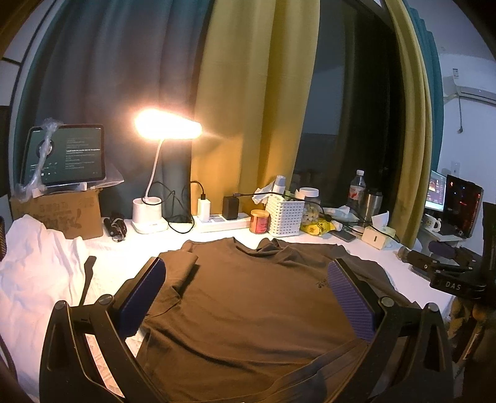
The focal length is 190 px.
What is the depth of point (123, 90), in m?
0.35
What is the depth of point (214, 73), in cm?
42.0
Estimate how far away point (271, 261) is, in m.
0.42
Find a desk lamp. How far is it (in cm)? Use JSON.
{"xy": [154, 123], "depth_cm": 32.6}
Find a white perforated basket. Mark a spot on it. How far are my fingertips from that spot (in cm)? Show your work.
Where the fingertips would meet: pixel (246, 254), depth ≈ 13.1 cm
White perforated basket: pixel (285, 213), depth ≈ 53.8 cm
Ahead = object depth - fingertip depth = 53.8 - 13.1 = 40.7 cm
Right of the fingertips ≈ 11.0 cm
Down from the fingertips ≈ -1.1 cm
Distance = √(ahead² + right² + down²) = √(40.7² + 11.0² + (-1.1)²) = 42.2 cm
